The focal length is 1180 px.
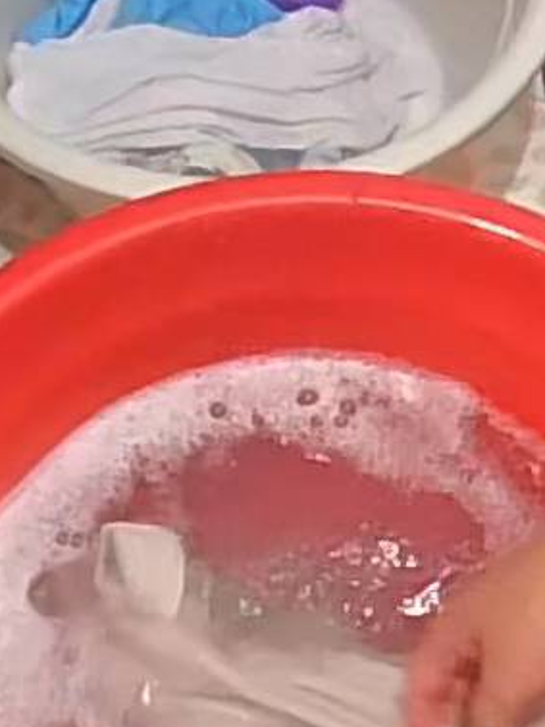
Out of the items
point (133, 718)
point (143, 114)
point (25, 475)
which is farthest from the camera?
point (143, 114)

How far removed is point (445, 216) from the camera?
59.8 cm

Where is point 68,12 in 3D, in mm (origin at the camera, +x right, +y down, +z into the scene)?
(-138, -237, 804)

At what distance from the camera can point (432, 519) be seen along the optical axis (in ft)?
2.05

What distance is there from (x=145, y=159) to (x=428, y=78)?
0.20 m

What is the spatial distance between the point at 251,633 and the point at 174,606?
43 mm

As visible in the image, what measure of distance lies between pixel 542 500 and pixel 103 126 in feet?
1.17

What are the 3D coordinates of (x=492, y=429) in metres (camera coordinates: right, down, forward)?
(0.120, 0.036, 0.650)

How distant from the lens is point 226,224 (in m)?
0.60

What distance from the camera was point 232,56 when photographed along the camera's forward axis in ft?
2.55

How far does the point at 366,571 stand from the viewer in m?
0.62

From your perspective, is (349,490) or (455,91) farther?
(455,91)

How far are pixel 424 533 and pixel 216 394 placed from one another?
0.14 metres

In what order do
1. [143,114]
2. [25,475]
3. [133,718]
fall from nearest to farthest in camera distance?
[133,718], [25,475], [143,114]

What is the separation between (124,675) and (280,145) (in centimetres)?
34.7

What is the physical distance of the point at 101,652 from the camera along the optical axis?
1.915 feet

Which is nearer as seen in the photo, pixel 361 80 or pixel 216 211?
pixel 216 211

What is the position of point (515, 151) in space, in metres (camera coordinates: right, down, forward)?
(0.165, -0.144, 0.816)

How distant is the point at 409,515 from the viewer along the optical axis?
626 millimetres

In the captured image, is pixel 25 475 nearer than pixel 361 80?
Yes

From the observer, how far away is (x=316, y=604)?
611 mm

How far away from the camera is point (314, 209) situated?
60.0 centimetres

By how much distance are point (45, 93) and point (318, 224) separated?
25.3 centimetres
